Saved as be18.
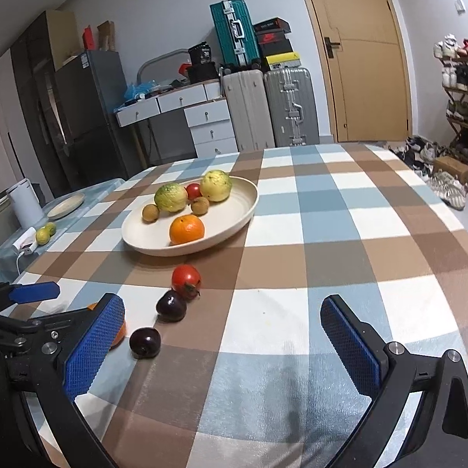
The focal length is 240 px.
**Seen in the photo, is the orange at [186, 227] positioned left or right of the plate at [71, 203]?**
Right.

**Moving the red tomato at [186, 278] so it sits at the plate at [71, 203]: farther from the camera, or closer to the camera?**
Farther.

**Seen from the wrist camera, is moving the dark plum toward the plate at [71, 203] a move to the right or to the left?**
Left.

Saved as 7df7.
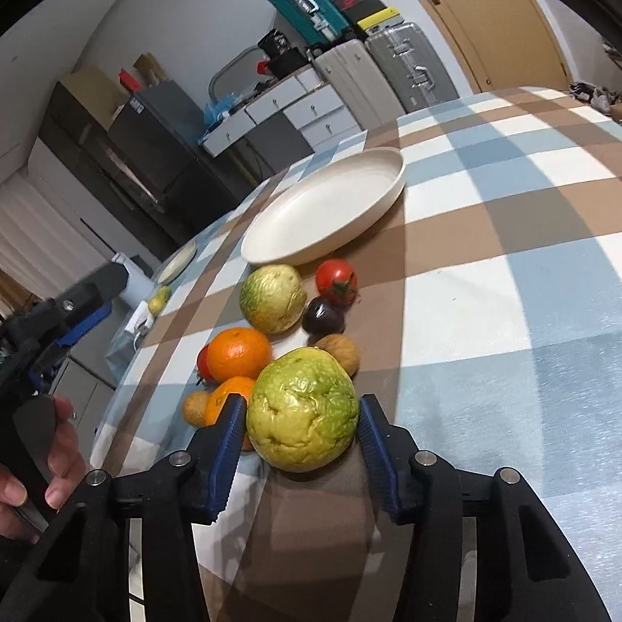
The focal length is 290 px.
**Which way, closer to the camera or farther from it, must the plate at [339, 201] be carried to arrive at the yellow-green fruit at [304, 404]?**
Closer.

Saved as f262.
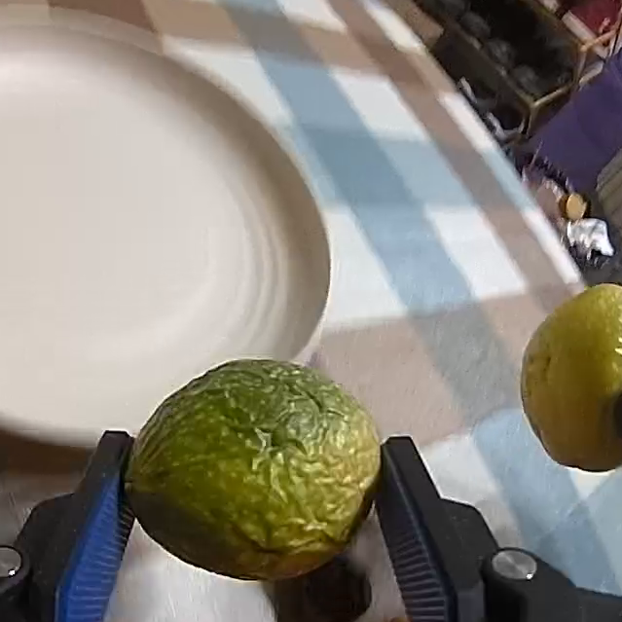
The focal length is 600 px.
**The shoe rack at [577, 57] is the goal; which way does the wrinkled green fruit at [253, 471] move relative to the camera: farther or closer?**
Farther.

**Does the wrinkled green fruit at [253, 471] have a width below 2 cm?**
No.

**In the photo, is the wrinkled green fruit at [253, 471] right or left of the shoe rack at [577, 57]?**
Left.

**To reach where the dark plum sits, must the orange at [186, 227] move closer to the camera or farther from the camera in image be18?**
Closer.

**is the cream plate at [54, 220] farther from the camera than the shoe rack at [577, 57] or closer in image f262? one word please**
Closer.

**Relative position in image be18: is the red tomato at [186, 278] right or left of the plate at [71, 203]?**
Right.

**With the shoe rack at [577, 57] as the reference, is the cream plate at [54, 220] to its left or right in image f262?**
Left.

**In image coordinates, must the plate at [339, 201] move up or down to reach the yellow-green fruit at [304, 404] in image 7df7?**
Down.

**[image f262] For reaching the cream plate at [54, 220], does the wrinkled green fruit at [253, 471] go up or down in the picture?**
Up.

